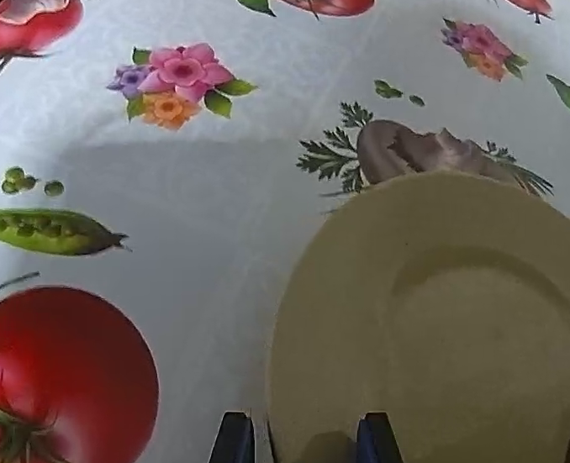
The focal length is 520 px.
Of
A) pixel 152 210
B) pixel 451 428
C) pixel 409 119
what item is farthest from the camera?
pixel 409 119

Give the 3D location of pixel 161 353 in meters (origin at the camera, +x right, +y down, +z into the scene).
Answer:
(-0.038, 0.037, 0.152)

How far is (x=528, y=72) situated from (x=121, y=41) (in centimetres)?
23.1

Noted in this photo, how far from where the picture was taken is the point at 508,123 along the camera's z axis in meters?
0.249

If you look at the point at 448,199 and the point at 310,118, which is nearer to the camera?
the point at 448,199

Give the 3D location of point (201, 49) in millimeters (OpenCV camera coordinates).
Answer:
(-38, -84, 226)

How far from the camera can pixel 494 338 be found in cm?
14.8

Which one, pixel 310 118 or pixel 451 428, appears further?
pixel 310 118

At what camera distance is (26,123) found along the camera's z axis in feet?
0.609

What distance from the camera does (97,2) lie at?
233mm

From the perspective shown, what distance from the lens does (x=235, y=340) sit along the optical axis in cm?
15.9

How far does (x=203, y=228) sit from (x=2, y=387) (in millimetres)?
86

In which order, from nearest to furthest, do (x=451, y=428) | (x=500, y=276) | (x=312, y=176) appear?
(x=451, y=428) < (x=500, y=276) < (x=312, y=176)

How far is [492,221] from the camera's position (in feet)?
0.524

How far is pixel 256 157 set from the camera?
0.198m

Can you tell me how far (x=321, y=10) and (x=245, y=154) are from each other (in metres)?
0.116

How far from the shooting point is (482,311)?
15.1cm

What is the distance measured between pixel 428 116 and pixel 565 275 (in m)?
0.107

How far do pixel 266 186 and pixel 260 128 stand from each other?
0.029 meters

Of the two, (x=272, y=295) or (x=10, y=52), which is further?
(x=10, y=52)

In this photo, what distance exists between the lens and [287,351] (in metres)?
0.123

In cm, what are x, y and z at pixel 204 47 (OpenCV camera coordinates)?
(-3.7, -8.6, 22.7)

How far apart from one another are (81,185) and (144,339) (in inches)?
2.48
